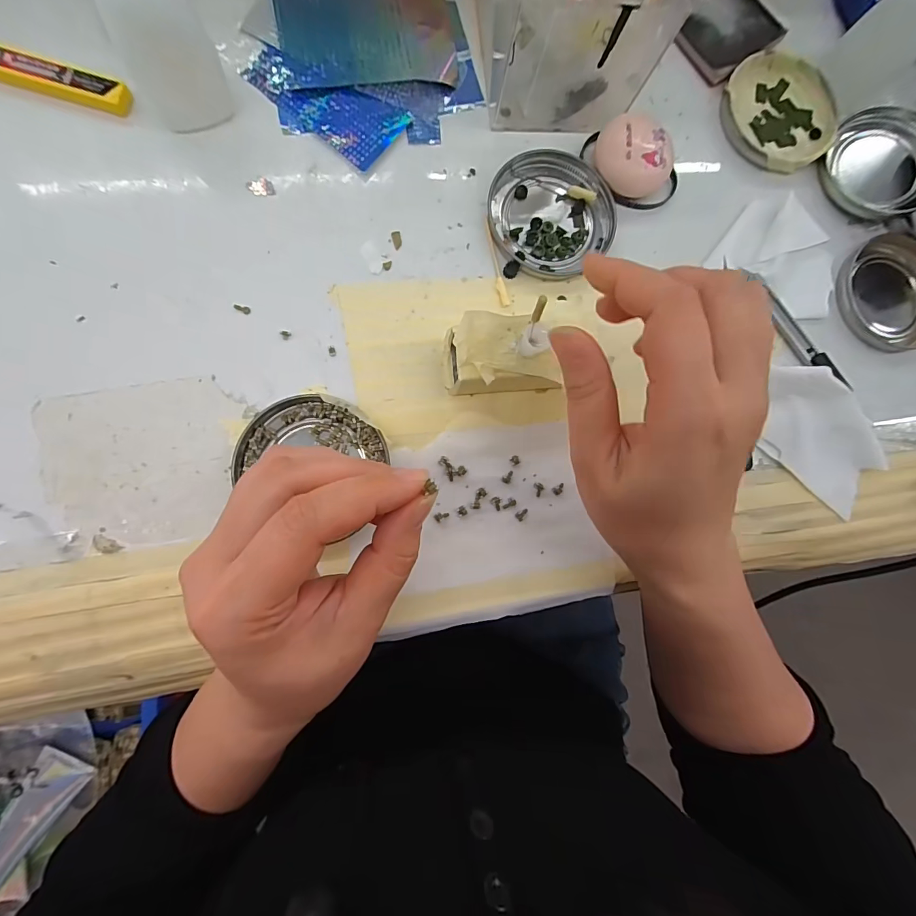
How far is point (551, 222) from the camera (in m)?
0.255
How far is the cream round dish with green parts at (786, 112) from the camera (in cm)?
28.4
